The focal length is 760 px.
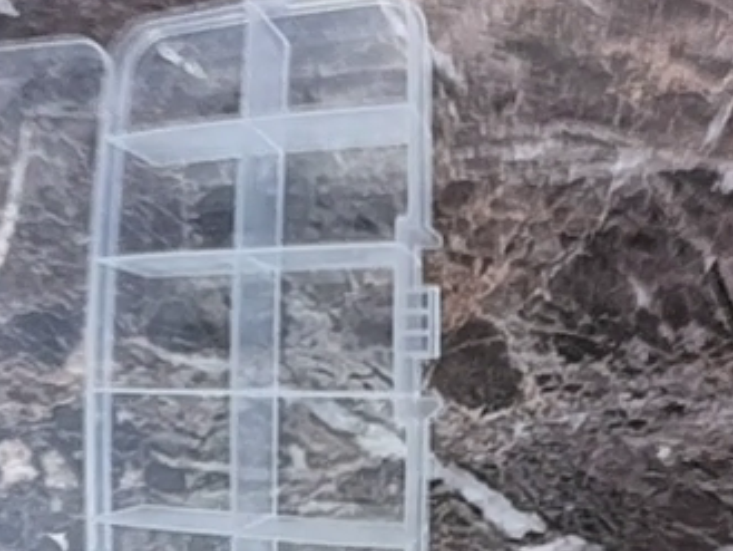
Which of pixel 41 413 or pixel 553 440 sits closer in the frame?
pixel 553 440

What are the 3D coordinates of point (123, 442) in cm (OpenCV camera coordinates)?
(-5.3, 3.5, 15.7)

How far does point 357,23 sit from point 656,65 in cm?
6.2

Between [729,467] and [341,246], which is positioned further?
[341,246]

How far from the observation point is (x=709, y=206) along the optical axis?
134 mm

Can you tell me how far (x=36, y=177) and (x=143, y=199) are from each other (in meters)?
0.03

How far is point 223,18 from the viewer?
0.17 m

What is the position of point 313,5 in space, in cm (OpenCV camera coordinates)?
(-1.2, -5.9, 16.2)

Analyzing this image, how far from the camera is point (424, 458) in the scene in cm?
14.0

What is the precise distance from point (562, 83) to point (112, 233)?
0.332 ft

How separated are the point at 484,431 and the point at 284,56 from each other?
0.291 feet

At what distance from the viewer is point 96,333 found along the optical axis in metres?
0.16

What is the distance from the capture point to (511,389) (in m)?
0.14

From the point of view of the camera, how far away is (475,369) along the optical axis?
0.14m

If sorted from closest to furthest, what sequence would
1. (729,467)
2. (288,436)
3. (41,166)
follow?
(729,467)
(288,436)
(41,166)

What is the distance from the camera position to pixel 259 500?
5.78 inches

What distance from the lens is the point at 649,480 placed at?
0.423 feet
